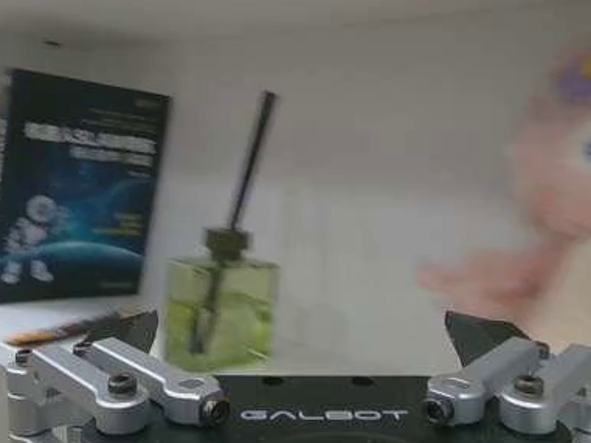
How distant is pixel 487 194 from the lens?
509 millimetres

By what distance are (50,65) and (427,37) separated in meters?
0.554

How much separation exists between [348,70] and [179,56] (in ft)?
0.819

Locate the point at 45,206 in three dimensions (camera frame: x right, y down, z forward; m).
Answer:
(-0.282, -0.017, 0.677)

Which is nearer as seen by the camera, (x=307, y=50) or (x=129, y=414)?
(x=129, y=414)

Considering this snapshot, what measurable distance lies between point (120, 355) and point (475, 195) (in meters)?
0.421

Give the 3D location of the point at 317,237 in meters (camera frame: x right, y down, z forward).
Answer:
(0.022, 0.016, 0.616)

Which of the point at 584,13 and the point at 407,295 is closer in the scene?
the point at 584,13

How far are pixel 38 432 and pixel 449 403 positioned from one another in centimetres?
10.9

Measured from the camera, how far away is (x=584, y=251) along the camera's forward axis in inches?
13.97

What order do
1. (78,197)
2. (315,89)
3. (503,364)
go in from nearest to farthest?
1. (503,364)
2. (315,89)
3. (78,197)

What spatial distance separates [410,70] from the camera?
55.0cm

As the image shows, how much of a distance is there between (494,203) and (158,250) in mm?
425

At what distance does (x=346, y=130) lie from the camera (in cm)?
59.3

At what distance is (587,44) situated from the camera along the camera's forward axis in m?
0.459

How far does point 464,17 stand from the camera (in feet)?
1.698

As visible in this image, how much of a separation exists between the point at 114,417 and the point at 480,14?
0.484m

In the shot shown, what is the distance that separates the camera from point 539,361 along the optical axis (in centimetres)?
15.6

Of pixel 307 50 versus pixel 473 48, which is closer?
pixel 473 48

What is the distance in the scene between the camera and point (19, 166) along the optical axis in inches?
25.66

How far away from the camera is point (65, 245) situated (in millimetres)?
700

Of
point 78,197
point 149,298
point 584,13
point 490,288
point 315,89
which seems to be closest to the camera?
point 490,288

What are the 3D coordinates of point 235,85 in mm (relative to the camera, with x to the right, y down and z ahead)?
(-69, -154, 681)
